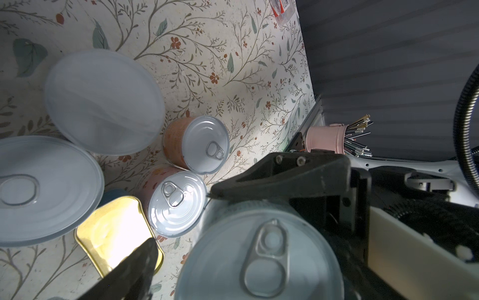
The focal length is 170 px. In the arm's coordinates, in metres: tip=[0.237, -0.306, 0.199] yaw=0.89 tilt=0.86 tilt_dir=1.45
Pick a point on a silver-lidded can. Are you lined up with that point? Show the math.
Silver-lidded can: pixel (259, 260)
Spot straight below the gripper: (238, 247)
Offset right in the picture ~ -0.007 m, after correcting for the viewing angle (in raw pixels, the point is right of the landing spot)
Offset up in the picture ~ 0.006 m, after correcting for the viewing angle (in raw pixels, the point is below the landing spot)
Picture right, in the arm's axes = (cos(yaw), sin(yaw)) = (cos(0.89), sin(0.89)) = (0.629, 0.777)
Picture up, in the arm's axes = (-sin(yaw), cos(yaw)) = (-0.777, 0.629)
Move = offset right * picture right + offset up * picture up = -0.007 * (0.629, 0.777) + 0.006 * (-0.777, 0.629) = (-0.009, -0.002) m
Target = tip + move = (0.237, -0.306) + (-0.009, -0.002) = (0.228, -0.308) m
Length of the move = sqrt((-0.009)**2 + (-0.002)**2) = 0.009 m
Lined up (within 0.02 m)? 0.009 < 0.02, so yes
